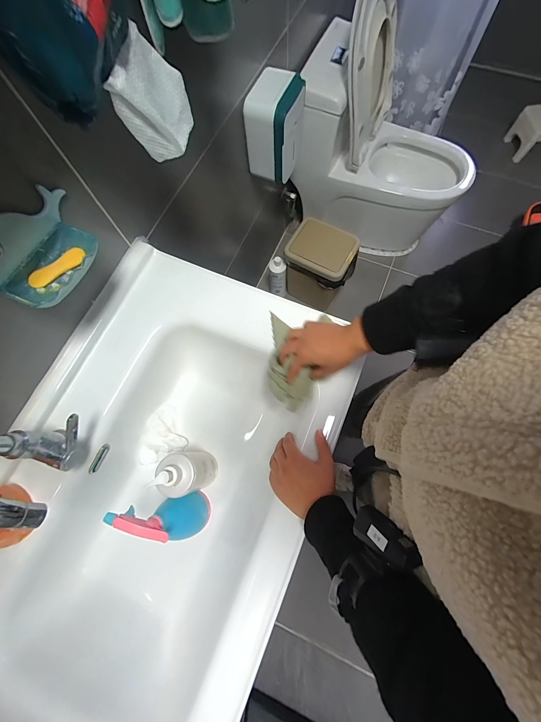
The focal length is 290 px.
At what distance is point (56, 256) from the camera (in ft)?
1.36

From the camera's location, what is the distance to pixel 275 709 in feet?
3.06

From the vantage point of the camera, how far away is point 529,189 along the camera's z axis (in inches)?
63.66

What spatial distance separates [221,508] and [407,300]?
0.56 meters

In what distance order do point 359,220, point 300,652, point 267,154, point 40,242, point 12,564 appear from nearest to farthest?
point 40,242, point 12,564, point 267,154, point 300,652, point 359,220

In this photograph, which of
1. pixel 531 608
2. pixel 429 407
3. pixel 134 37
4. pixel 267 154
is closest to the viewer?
pixel 531 608

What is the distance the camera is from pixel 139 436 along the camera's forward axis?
1.992ft

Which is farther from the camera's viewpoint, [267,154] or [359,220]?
[359,220]

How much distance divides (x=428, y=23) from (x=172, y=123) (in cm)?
138.5

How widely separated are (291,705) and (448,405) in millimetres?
1342

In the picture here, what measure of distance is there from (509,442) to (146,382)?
59.6 cm

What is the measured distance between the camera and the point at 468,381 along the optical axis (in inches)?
7.40

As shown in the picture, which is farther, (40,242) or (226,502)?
(226,502)

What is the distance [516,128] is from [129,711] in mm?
2805

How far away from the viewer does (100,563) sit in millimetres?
541

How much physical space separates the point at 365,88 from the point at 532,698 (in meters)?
1.38

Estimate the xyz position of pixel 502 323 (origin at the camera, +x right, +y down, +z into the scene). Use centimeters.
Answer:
(15.4, -2.5, 18.9)

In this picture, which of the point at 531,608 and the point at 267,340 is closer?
the point at 531,608

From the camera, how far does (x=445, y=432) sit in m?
0.18

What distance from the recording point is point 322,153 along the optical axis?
1098 millimetres

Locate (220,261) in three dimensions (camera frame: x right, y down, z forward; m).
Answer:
(-0.242, -0.480, 1.381)

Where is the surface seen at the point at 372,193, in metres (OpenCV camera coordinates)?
(0.426, -0.696, 1.190)

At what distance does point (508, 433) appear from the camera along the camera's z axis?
0.478 ft
